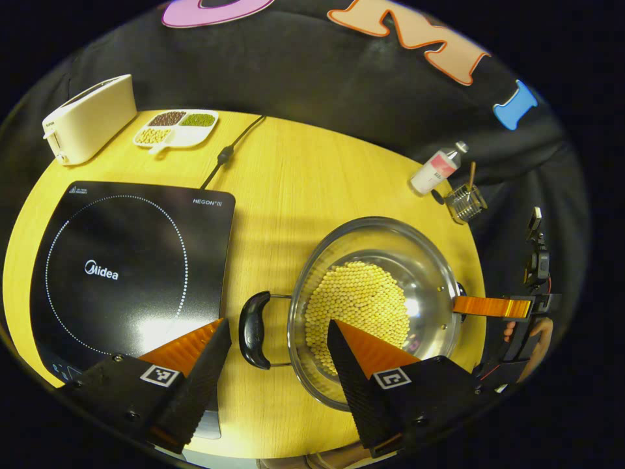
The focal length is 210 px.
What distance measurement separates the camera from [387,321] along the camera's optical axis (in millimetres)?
253

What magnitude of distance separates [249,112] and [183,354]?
0.51m

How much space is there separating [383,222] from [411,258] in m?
0.09

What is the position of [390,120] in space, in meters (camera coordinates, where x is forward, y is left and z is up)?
(0.413, -0.203, 0.313)

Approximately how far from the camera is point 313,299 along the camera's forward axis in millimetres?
233

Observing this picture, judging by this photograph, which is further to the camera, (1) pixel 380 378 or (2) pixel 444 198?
(2) pixel 444 198

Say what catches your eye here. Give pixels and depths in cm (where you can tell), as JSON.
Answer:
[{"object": "steel pot", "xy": [431, 260], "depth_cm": 26.5}, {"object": "black induction cooktop", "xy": [125, 267], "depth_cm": 13.7}, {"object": "cream toaster", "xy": [88, 117]}]

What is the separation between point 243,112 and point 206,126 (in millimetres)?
115

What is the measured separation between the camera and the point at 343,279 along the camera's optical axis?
0.26 meters

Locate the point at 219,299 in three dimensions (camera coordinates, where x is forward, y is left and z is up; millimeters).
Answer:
(163, 82, -67)

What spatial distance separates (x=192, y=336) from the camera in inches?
3.90

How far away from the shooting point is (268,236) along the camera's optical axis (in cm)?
26.7

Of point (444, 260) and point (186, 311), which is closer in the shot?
point (186, 311)

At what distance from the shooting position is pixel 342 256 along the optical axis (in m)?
0.26

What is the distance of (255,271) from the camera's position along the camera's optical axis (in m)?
0.24

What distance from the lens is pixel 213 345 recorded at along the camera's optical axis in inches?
3.77

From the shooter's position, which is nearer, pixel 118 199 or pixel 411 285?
pixel 118 199
